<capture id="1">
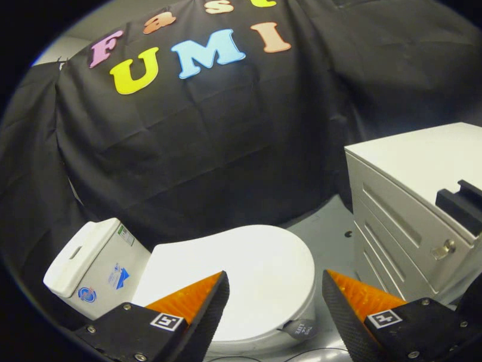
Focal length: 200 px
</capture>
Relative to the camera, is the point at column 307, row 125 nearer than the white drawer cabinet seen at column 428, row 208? No.
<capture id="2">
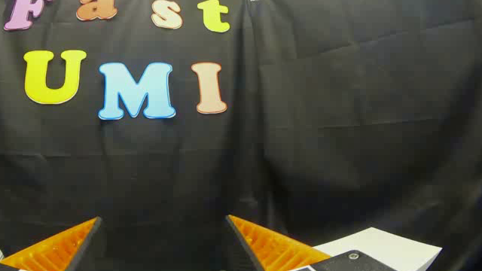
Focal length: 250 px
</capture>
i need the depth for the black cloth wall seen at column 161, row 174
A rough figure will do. 105 cm.
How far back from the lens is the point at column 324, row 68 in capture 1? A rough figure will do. 83 cm.
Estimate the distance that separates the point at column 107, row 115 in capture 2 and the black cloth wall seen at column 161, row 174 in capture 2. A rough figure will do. 40 cm.
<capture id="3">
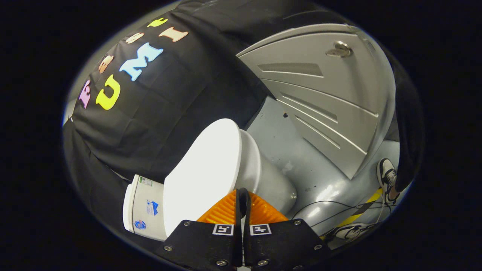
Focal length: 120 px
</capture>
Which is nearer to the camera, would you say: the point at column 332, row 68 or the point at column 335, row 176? The point at column 332, row 68.
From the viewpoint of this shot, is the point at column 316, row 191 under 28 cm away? No.
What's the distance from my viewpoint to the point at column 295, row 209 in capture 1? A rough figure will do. 113 cm.
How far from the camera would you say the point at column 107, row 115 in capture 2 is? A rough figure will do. 97 cm.
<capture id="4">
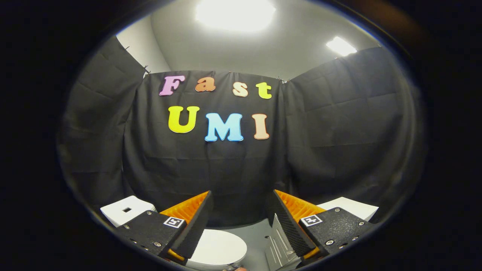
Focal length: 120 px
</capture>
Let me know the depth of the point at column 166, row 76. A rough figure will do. 113 cm.
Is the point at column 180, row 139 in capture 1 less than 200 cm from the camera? Yes.
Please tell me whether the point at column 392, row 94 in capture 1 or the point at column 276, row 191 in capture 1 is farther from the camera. The point at column 276, row 191 in capture 1.
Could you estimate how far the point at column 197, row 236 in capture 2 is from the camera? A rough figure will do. 112 cm.
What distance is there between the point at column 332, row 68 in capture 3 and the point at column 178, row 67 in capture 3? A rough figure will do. 98 cm.
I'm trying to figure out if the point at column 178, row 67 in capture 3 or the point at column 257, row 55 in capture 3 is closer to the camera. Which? The point at column 257, row 55 in capture 3.
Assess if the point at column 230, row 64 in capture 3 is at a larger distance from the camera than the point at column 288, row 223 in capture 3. Yes.
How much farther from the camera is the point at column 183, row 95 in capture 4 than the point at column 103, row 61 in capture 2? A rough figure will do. 15 cm.
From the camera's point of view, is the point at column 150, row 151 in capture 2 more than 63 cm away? Yes.
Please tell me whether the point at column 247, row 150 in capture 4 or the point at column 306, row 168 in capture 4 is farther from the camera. The point at column 247, row 150 in capture 4.
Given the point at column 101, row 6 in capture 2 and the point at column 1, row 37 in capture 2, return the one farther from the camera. The point at column 101, row 6 in capture 2.
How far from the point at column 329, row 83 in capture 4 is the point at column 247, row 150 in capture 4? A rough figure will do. 107 cm.
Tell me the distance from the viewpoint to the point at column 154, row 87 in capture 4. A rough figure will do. 104 cm.
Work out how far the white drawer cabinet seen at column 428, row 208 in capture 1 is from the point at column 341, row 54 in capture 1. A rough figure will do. 97 cm.
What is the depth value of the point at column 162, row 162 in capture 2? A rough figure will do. 106 cm.
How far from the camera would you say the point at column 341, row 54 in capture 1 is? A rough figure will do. 68 cm.
